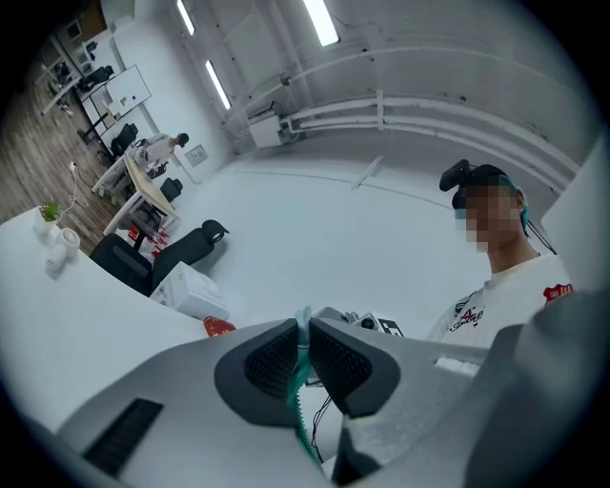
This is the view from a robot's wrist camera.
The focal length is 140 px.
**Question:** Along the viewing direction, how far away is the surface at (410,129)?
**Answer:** 91.6 cm

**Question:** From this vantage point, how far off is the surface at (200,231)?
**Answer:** 112.5 cm

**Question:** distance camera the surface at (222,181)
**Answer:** 262.0 cm

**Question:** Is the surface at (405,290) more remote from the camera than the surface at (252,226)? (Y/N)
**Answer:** N

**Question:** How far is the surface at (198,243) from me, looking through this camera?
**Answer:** 97.9 cm

